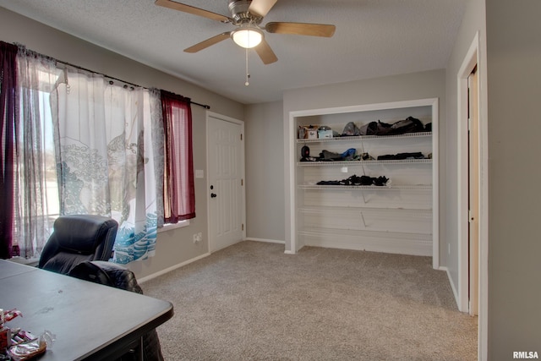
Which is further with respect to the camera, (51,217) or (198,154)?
(198,154)

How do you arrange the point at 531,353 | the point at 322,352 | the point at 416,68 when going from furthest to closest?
the point at 416,68 > the point at 322,352 > the point at 531,353

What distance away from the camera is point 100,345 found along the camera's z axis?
0.85 metres

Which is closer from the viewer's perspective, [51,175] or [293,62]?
[51,175]

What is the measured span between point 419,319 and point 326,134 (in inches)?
112

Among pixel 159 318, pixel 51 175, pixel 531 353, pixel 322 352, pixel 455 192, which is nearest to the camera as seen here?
pixel 159 318

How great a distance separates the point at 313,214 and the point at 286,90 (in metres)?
2.06

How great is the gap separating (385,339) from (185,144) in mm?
3114

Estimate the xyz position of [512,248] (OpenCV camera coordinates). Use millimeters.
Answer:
(1299, 363, 1596)

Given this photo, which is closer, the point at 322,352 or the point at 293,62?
the point at 322,352

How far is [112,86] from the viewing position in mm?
3076

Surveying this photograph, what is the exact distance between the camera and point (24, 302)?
119cm

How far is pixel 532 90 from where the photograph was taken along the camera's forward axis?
1.58 m

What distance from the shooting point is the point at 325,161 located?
179 inches

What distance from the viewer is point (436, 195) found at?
3.77m

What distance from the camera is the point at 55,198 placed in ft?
8.26

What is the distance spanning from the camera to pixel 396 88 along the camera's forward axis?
3951mm

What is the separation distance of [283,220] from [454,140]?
2.98 meters

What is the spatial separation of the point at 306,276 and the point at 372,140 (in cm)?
232

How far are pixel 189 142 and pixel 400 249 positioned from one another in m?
3.44

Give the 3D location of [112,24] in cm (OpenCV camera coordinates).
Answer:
(-132, -131, 250)

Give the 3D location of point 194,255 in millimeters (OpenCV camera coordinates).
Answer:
(-1081, 1075, 4250)

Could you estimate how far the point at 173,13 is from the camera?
2.34 metres
